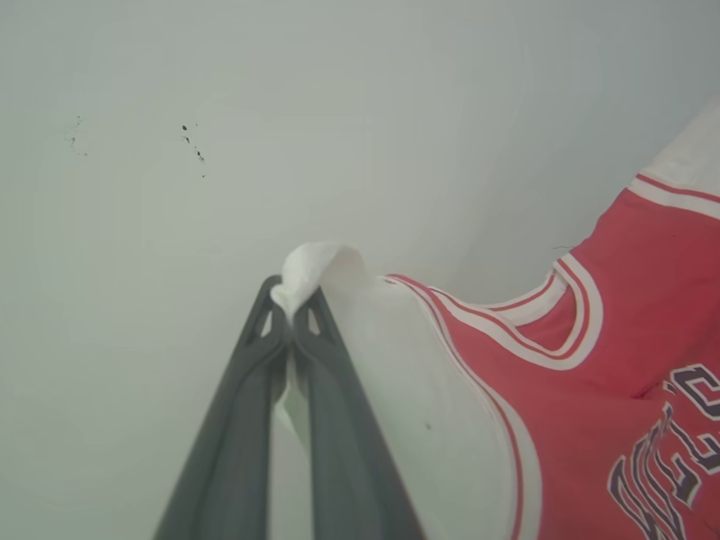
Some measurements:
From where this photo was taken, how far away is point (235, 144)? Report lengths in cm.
Measured from the camera, point (235, 144) is 35.9 cm away.

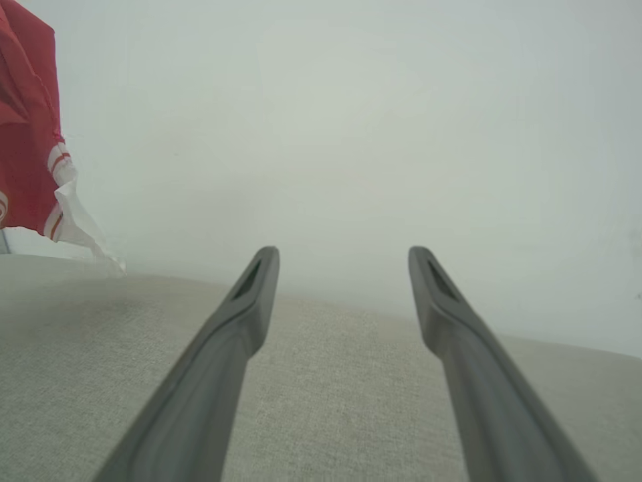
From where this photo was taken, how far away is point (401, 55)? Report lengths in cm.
Measured from the camera, point (401, 55) is 48.1 cm away.

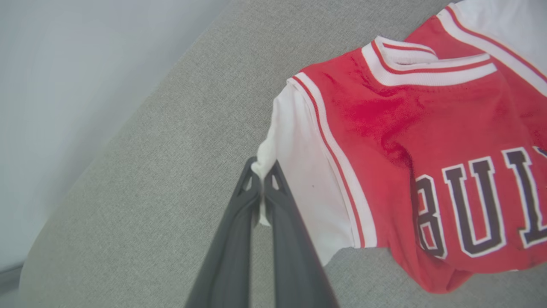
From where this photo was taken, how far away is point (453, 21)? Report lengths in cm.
Measured from the camera, point (453, 21) is 18.9 cm away.

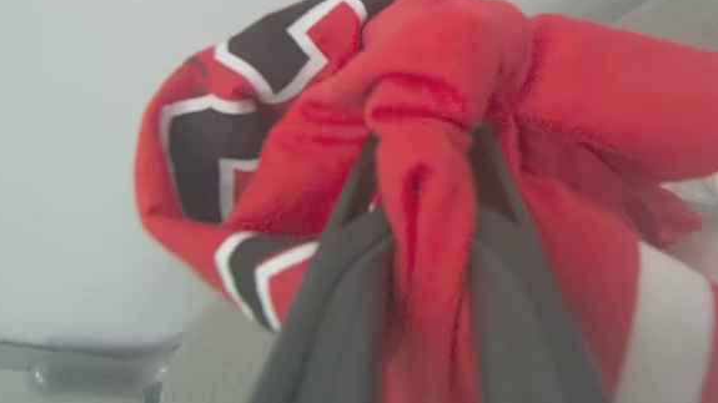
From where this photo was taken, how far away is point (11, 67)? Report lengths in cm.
Measured from the camera, point (11, 67) is 48.7 cm away.

